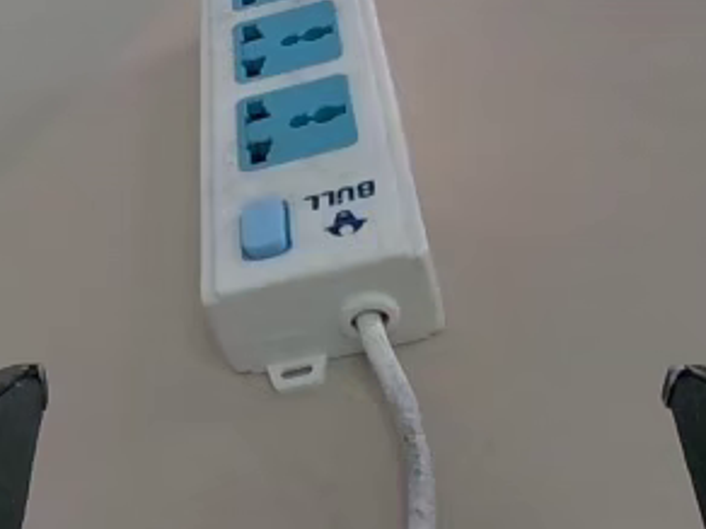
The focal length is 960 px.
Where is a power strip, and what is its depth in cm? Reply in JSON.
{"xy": [313, 216], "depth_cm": 23.0}
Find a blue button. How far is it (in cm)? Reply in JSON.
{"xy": [264, 218], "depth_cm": 23.1}
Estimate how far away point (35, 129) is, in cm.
35.4
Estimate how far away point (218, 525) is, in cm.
23.0
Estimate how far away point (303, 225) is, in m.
0.23
